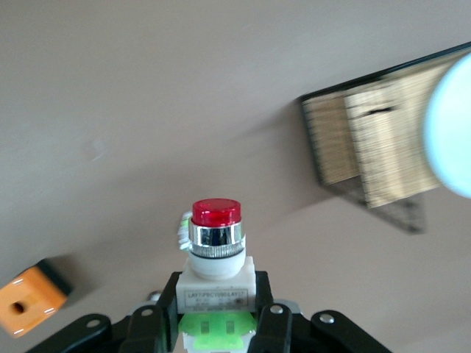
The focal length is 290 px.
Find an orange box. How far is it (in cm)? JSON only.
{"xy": [28, 298], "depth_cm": 42.9}
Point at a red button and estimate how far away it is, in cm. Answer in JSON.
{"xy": [216, 253], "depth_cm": 13.3}
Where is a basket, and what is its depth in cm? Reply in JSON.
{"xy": [368, 147], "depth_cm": 33.9}
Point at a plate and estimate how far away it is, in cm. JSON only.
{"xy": [450, 132], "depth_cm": 33.9}
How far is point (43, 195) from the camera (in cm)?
46.5
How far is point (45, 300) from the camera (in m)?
0.435
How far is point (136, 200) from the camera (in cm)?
48.1
